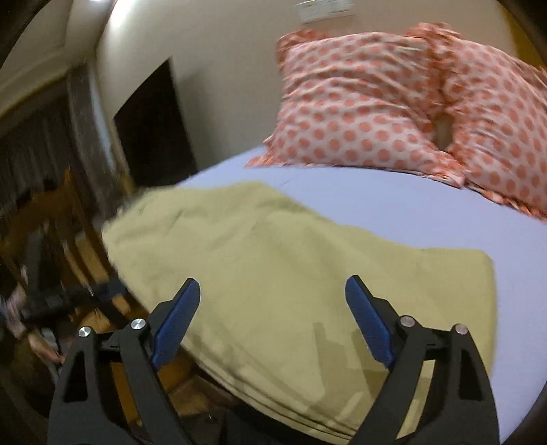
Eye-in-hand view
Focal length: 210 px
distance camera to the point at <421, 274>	17.2 centimeters
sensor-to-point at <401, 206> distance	28.4 centimeters
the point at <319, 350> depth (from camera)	13.7 centimeters
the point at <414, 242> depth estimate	21.6 centimeters
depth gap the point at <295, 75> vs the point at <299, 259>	25.2 centimeters
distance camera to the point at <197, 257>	25.4 centimeters
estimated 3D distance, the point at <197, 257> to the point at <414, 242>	27.3 centimeters
